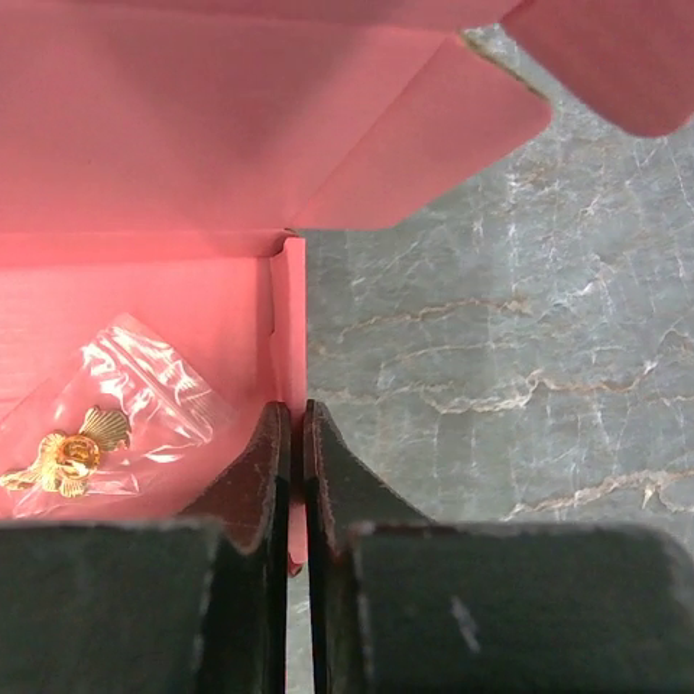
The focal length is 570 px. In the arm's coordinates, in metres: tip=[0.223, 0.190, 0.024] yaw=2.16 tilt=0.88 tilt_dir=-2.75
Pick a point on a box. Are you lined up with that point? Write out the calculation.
Box: at (65, 165)
Spot straight below the gripper: (286, 411)
Gap right in the picture ≈ -0.048 m
Gap up in the picture ≈ 0.048 m
Picture right, in the arm's axes = (cos(yaw), sin(yaw)) = (cos(2.16), sin(2.16)) = (-0.556, 0.831)
Picture up, in the arm's axes = (-sin(yaw), cos(yaw)) = (-0.831, -0.556)
Move = gap right · picture right + gap up · picture up = -0.048 · (-0.556, 0.831) + 0.048 · (-0.831, -0.556) = (-0.013, -0.067) m
New position = tip + move = (0.223, 0.190) + (-0.013, -0.067) = (0.210, 0.123) m
Length of the move = √((-0.013)² + (-0.067)²) = 0.068 m
Lined up (within 0.02 m)? 0.068 ≥ 0.02, so no
